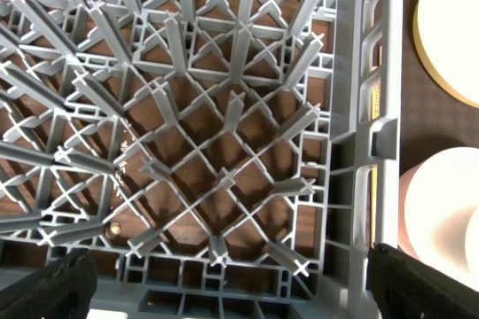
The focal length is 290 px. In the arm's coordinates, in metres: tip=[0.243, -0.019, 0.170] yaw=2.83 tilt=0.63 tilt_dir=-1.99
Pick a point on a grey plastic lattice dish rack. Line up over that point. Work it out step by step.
Grey plastic lattice dish rack: pixel (19, 43)
Going straight down, the gripper lands at: (210, 227)
Offset right in the picture ≈ -0.184 m
Offset up in the picture ≈ 0.167 m
Picture right, in the arm's axes = (cos(yaw), sin(yaw)) = (cos(2.83), sin(2.83)) = (-0.952, 0.307)
Picture up, in the arm's axes = (-sin(yaw), cos(yaw)) = (-0.307, -0.952)
Move = offset right · picture right + offset up · picture up = -0.184 · (-0.952, 0.307) + 0.167 · (-0.307, -0.952) = (0.124, -0.215) m
Goal = tip + move = (0.243, -0.019) + (0.124, -0.215) = (0.367, -0.234) m
Distance to move = √(0.124² + (-0.215)²) = 0.248 m
Lined up before moving (within 0.02 m)? 0.248 ≥ 0.02, so no
